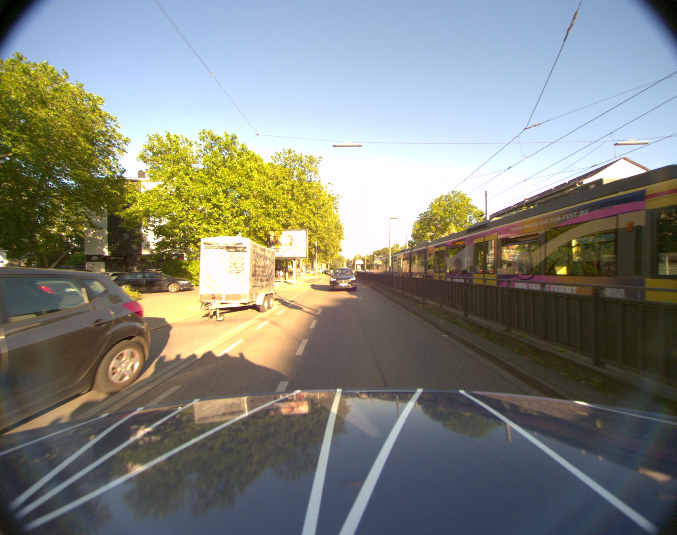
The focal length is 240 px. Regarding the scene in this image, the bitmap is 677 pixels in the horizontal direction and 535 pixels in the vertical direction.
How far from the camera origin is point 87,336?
8.98 ft

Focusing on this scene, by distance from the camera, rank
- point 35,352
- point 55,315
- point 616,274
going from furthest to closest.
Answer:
point 616,274 → point 55,315 → point 35,352

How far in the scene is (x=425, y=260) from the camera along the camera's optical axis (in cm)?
1583

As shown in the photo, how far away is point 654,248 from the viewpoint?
169 inches

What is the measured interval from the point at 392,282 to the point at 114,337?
1184cm

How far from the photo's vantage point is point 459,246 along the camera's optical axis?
444 inches

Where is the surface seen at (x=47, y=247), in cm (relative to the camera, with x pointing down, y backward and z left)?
(-203, -2113, 2598)

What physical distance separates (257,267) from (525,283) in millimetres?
8581

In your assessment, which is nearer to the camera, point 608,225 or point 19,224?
point 608,225

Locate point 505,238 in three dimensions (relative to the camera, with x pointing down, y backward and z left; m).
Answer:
(-1.07, -8.02, -5.59)

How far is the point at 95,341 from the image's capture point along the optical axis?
2.82 m

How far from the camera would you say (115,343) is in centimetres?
305

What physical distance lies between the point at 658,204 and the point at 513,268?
139 inches

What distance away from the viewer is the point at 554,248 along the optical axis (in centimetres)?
611

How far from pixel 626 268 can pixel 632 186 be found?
1.68 meters

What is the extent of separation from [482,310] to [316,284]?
2105 centimetres

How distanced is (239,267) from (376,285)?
12928 mm

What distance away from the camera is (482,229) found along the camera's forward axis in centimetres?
976

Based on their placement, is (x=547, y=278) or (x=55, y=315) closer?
(x=55, y=315)

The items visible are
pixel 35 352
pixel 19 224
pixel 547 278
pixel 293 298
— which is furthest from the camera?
pixel 19 224

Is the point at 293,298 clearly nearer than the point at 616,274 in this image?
No

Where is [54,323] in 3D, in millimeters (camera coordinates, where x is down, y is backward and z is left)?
(646, -2877, 3458)

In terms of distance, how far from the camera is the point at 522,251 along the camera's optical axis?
7.31m
